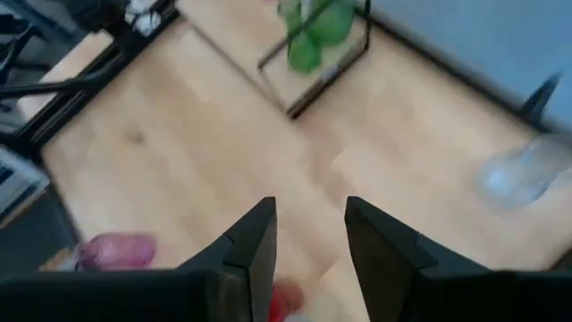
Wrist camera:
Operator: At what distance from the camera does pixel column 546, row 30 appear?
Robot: 45.8 centimetres.
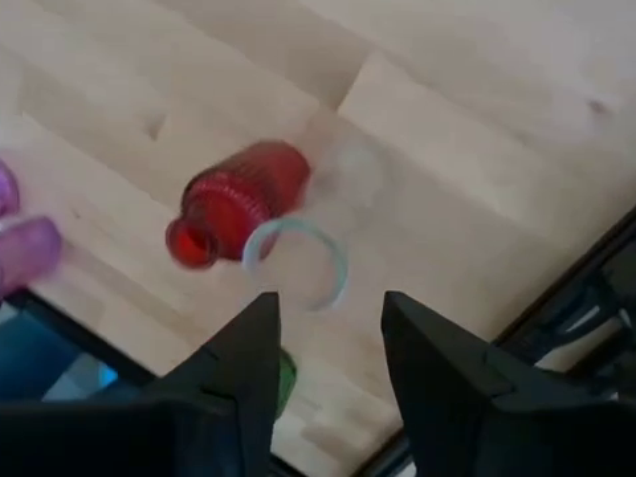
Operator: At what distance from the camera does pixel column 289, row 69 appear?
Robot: 28.5 centimetres.
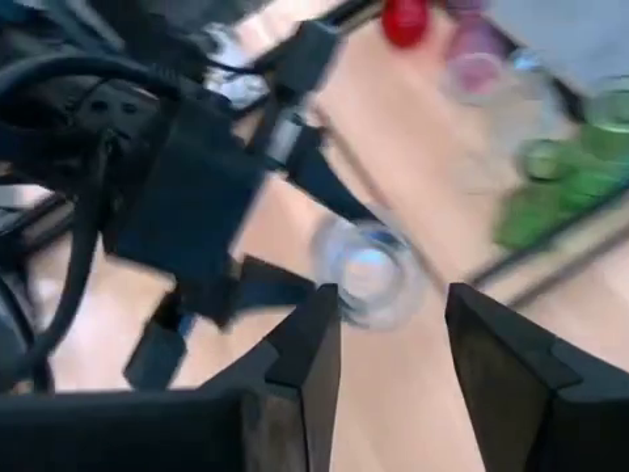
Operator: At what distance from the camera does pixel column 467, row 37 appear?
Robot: 43.6 centimetres.
